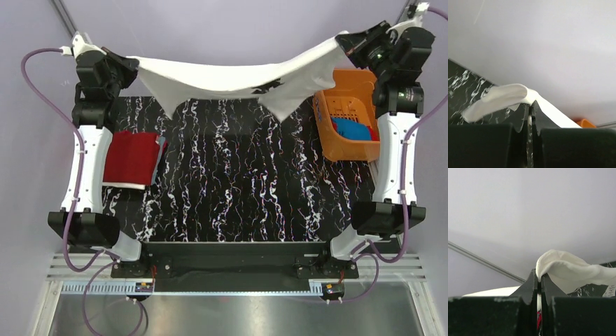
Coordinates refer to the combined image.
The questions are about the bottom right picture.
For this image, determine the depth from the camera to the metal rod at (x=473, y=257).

94.4 cm

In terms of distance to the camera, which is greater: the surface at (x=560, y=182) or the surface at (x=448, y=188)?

The surface at (x=448, y=188)

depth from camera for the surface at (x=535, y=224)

55.3 cm

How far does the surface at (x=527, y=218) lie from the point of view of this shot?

53.0 cm

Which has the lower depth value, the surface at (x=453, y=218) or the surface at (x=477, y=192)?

The surface at (x=477, y=192)

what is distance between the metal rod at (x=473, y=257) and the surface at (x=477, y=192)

56.0 cm

